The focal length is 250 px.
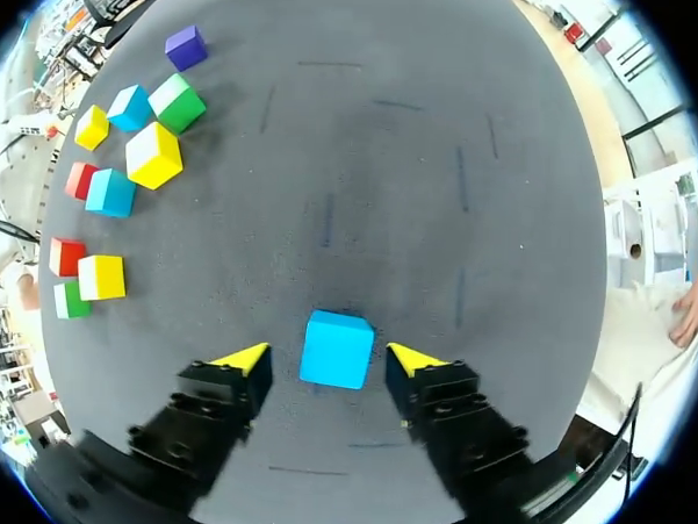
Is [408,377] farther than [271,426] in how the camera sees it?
No

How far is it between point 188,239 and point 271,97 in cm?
11.0

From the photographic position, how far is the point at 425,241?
0.444 feet

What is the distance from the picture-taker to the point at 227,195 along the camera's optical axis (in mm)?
131

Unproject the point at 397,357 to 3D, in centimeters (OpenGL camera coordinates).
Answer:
(2.0, -3.8, -9.2)

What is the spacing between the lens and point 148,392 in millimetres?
123

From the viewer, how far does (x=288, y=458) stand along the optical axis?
0.127 meters

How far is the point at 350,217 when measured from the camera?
134 millimetres

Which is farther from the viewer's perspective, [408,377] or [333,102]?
[333,102]

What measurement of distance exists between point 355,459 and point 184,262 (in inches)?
6.86

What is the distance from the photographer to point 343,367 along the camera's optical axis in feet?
0.329

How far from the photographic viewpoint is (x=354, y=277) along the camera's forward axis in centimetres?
13.3

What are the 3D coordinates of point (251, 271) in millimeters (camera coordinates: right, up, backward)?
(-54, -5, -130)

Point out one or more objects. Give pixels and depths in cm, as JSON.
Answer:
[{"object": "blue cube", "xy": [338, 345], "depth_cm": 10.0}, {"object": "dark tabletop", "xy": [446, 163], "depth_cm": 13.7}]

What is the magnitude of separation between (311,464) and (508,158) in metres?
0.258

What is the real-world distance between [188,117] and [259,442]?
9.18 inches

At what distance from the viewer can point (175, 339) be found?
0.126 m
